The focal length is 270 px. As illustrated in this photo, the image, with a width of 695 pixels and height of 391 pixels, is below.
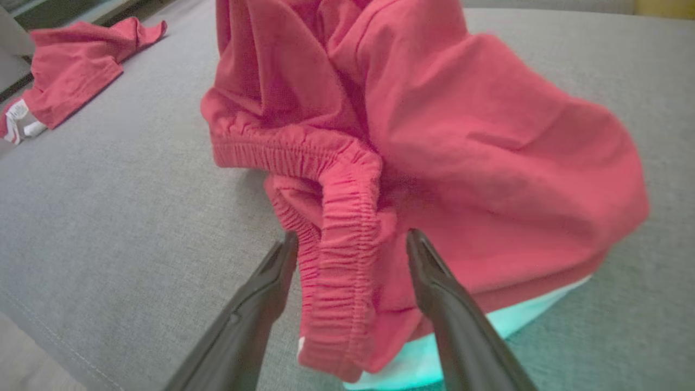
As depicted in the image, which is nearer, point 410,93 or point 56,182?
point 410,93

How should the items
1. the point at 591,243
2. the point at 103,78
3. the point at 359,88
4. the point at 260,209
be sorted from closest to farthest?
the point at 591,243 → the point at 359,88 → the point at 260,209 → the point at 103,78

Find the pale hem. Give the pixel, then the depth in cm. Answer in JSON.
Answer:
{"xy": [516, 316], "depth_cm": 11.4}

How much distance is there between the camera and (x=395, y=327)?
10.7 centimetres

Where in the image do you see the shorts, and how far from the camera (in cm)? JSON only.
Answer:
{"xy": [461, 136], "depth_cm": 10.6}

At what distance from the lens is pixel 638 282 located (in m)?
0.118

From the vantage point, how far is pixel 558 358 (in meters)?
0.112

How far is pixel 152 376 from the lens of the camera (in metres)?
0.152

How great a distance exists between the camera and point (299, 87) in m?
0.129

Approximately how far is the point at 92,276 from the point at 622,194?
0.315 meters

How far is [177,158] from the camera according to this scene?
0.223 metres

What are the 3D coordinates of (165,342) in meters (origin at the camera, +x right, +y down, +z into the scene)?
(-0.109, 0.075, 0.157)

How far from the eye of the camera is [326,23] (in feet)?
0.396

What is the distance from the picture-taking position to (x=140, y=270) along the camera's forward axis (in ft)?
0.594

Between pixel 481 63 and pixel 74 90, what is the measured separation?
1.532 ft

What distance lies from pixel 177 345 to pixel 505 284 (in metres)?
0.177

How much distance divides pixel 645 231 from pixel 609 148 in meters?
0.059

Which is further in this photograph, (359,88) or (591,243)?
(359,88)

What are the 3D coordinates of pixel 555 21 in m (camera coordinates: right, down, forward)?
(0.199, -0.188, 0.245)
